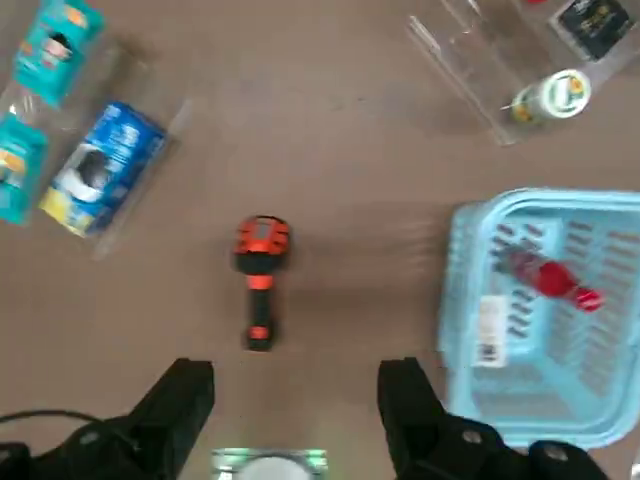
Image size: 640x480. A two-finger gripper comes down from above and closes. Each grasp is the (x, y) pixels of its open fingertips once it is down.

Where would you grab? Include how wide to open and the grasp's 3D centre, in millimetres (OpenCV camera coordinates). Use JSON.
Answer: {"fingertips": [[244, 286], [278, 286]], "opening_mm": 51, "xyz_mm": [-91, 63, 572]}

